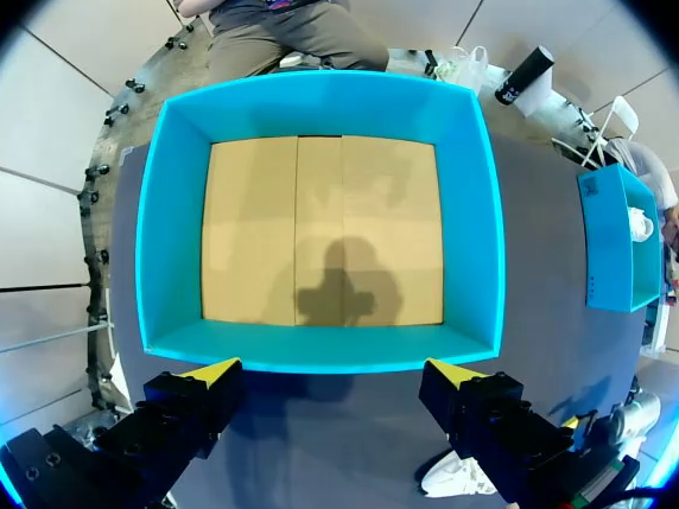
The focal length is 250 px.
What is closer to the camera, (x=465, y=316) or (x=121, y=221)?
(x=465, y=316)

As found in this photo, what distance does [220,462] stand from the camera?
0.317 meters

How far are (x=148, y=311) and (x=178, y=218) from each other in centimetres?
12.7

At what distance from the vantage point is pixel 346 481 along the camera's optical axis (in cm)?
32.2

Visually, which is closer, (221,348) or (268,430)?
(221,348)

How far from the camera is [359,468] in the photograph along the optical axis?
32.5cm

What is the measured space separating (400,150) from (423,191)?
0.072 metres

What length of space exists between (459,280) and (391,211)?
133mm

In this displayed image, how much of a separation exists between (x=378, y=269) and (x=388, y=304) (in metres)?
0.050

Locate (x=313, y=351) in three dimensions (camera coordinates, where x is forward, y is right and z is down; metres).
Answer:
(0.235, -0.025, 0.096)

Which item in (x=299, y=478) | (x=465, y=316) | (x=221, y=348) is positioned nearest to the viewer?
(x=221, y=348)

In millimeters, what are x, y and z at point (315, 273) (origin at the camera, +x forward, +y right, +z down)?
(338, -33, 26)

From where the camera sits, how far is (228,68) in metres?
0.704

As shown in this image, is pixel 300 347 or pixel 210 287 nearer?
pixel 300 347

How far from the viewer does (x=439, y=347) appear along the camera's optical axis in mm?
236

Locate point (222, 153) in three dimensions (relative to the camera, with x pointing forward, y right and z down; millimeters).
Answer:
(342, -182, -161)

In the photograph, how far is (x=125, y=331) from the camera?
32.7 centimetres

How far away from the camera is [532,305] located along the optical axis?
348 millimetres

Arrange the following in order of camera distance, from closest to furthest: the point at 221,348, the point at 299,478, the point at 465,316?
the point at 221,348
the point at 465,316
the point at 299,478

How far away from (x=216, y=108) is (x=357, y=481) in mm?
640

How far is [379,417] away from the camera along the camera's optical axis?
1.089ft

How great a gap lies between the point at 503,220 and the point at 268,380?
455 millimetres

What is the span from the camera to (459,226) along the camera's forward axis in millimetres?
292
